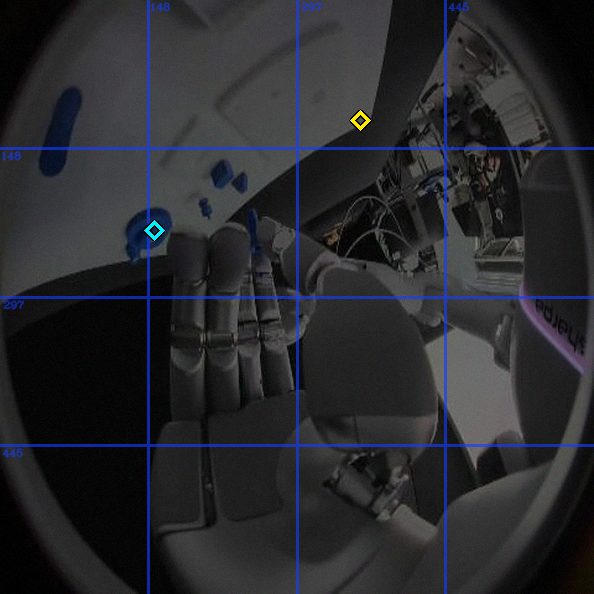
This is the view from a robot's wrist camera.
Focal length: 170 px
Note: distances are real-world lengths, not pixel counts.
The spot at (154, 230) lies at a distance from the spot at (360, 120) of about 30.3 centimetres.
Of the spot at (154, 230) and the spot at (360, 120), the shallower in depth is the spot at (154, 230).
